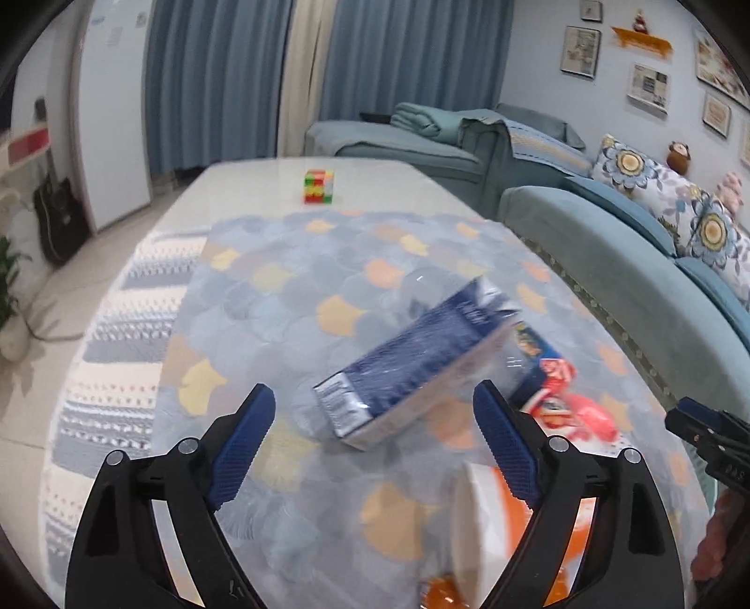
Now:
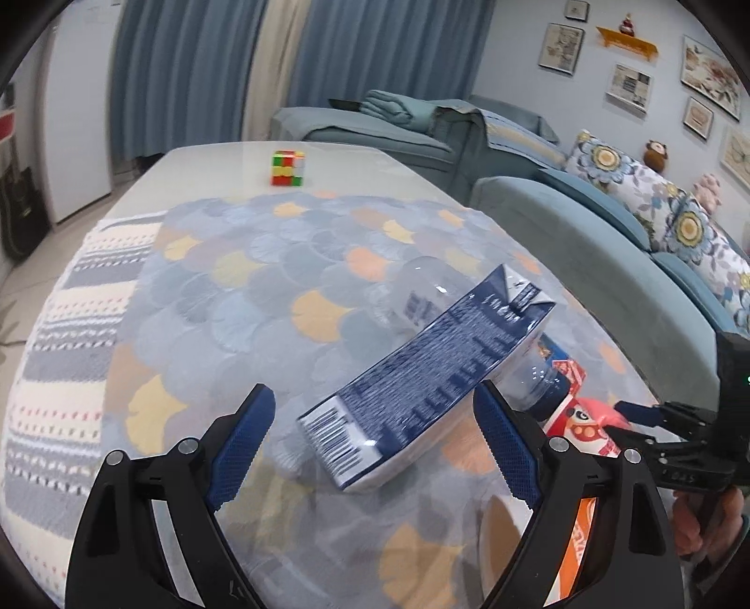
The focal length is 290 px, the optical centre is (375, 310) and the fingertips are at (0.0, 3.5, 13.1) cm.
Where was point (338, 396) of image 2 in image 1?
[343, 372]
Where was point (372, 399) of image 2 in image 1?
[368, 375]
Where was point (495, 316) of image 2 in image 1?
[464, 319]
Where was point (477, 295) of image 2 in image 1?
[454, 302]
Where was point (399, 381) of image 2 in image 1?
[388, 363]
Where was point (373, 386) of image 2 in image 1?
[369, 366]
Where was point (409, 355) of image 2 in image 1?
[397, 345]
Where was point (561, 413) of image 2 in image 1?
[535, 404]
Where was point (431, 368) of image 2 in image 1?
[413, 355]
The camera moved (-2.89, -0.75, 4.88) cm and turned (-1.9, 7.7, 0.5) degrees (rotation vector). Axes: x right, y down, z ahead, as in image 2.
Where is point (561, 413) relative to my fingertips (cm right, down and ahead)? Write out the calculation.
Match in image 1: (535, 404)
Lens distortion: too large to triangulate
Depth by eye ≈ 14.7 cm
Right of the camera ≈ 11.7 cm
Down from the camera ≈ 6.6 cm
Offset = (right, down, depth) - fingertips = (11.7, 6.6, 14.7) - (0.0, 3.5, 13.1) = (11.7, 3.1, 1.6) cm
Between the fingers? no
